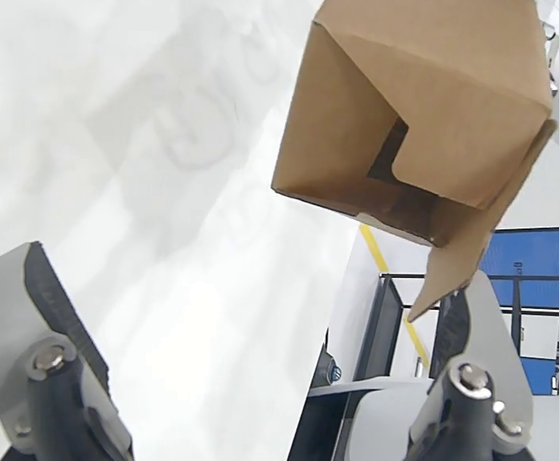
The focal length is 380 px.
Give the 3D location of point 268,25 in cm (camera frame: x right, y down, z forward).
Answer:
(-1.1, -20.9, 39.9)

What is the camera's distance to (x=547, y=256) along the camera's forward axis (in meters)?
3.625

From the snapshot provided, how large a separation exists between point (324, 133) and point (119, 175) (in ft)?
0.488

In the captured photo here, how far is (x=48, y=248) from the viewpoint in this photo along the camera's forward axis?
198mm

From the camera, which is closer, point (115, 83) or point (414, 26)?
point (414, 26)

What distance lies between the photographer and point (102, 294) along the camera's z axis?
0.223m

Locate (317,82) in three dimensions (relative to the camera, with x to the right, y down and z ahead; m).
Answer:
(0.013, -0.050, 0.133)

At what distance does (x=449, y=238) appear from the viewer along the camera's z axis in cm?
15.6

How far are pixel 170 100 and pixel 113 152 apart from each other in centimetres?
6.7

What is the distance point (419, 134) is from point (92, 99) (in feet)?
0.625

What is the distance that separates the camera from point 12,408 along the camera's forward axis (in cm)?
7.2

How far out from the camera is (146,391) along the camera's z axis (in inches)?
9.71

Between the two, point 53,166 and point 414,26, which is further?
point 53,166

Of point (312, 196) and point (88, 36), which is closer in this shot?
point (312, 196)

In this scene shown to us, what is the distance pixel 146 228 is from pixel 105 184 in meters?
0.040

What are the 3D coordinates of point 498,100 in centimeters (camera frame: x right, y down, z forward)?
(6.6, -3.9, 11.6)

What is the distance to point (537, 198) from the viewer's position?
11.338ft

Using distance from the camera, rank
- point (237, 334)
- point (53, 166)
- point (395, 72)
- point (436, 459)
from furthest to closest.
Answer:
1. point (237, 334)
2. point (53, 166)
3. point (395, 72)
4. point (436, 459)

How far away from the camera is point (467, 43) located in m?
0.124

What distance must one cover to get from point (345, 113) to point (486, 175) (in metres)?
0.053

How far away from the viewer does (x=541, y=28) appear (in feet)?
0.465

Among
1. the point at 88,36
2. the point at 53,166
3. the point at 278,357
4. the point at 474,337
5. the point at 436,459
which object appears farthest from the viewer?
the point at 278,357

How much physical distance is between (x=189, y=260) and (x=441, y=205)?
7.30 inches
